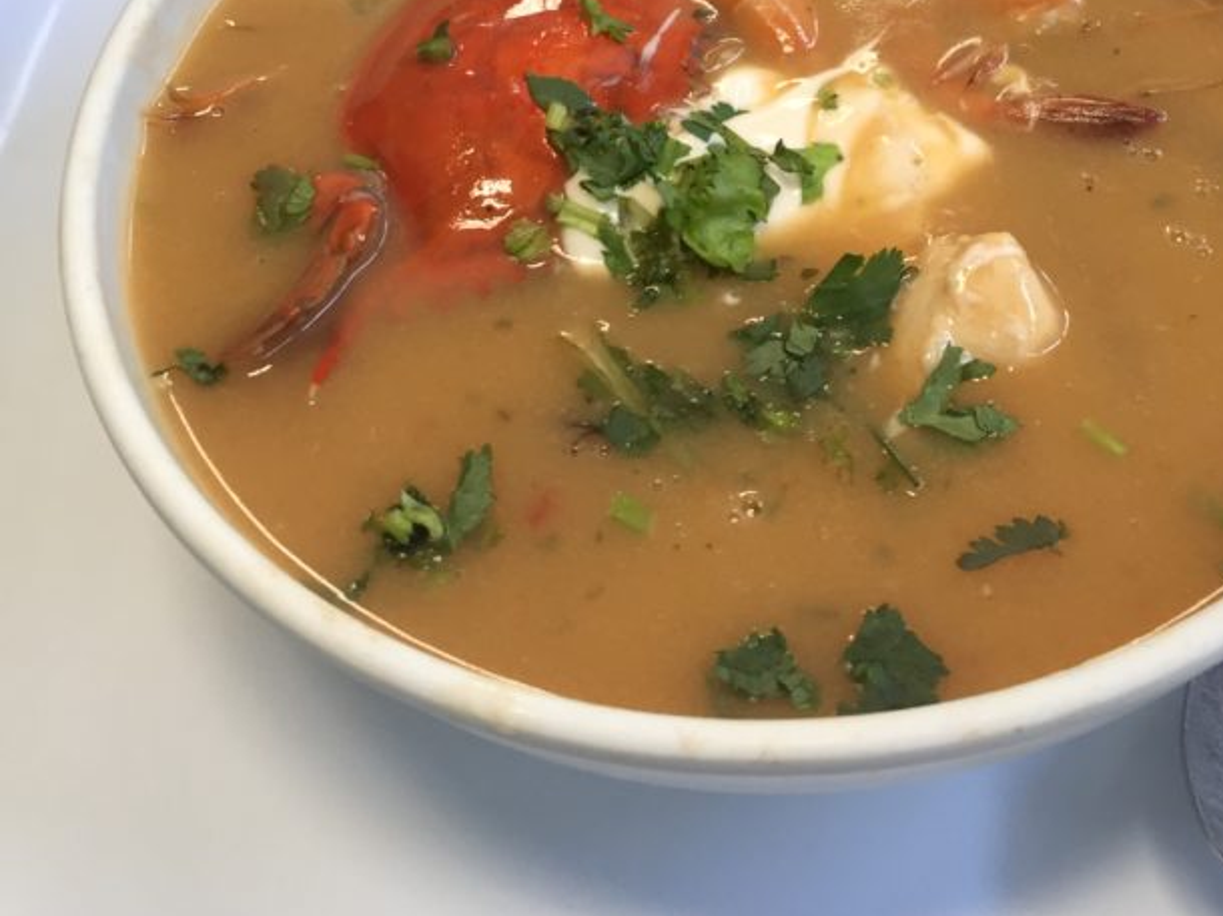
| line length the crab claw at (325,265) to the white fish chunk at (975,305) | 8.3 centimeters |
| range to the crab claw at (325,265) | 35.8 centimeters |
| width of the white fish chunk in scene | 2.1 centimeters |
